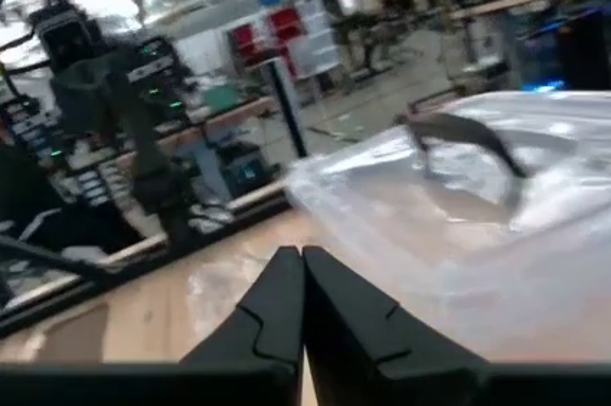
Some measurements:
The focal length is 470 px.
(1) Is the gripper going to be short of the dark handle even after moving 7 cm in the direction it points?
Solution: yes
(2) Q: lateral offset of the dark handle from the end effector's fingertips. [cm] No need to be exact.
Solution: 10 to the right
